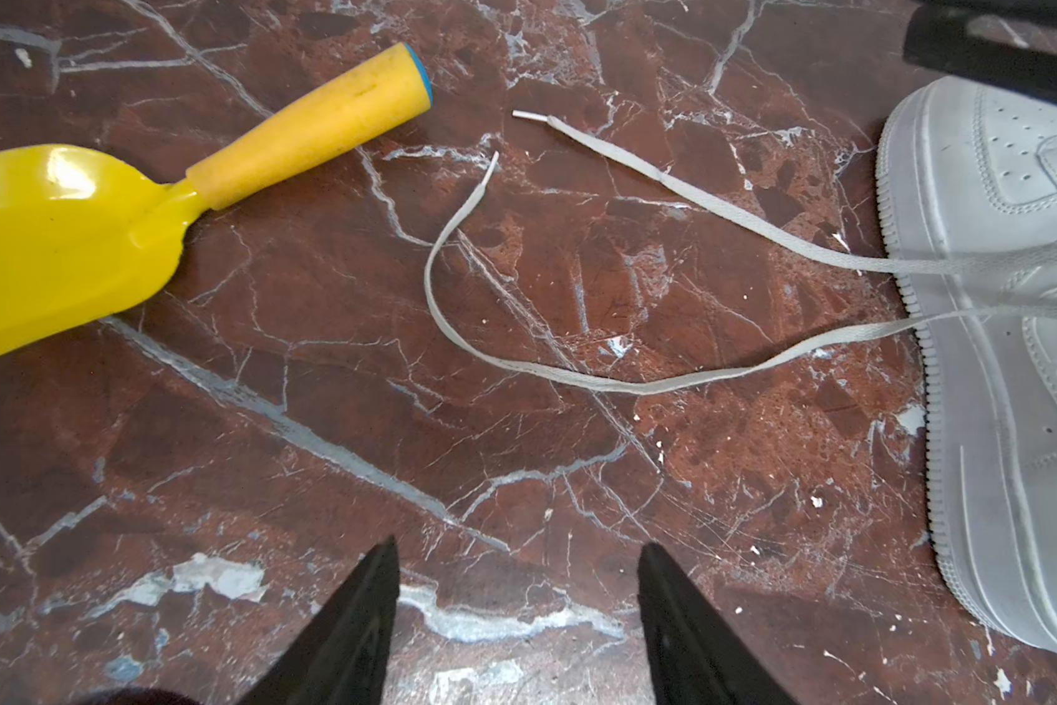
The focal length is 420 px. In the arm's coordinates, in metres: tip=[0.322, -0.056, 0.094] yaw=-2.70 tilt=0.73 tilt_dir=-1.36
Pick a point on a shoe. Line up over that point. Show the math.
Shoe: pixel (995, 178)
Spot straight below the gripper: (472, 509)
Gap right in the image ≈ 0.247 m
Gap up in the image ≈ 0.140 m
Image right, in the arm's axes = (cos(yaw), sin(yaw)) = (cos(-2.70), sin(-2.70)) = (-0.904, -0.427)
Image up, in the arm's axes = (-sin(yaw), cos(yaw)) = (0.427, -0.904)
Move = gap right × image right + gap up × image up = 0.247 × (-0.904, -0.427) + 0.140 × (0.427, -0.904) = (-0.164, -0.232) m
Target = tip + move = (0.322, -0.056) + (-0.164, -0.232) = (0.158, -0.288) m
Distance to move = √((-0.164)² + (-0.232)²) = 0.284 m
Lined up before moving (within 0.02 m)? 0.284 ≥ 0.02, so no
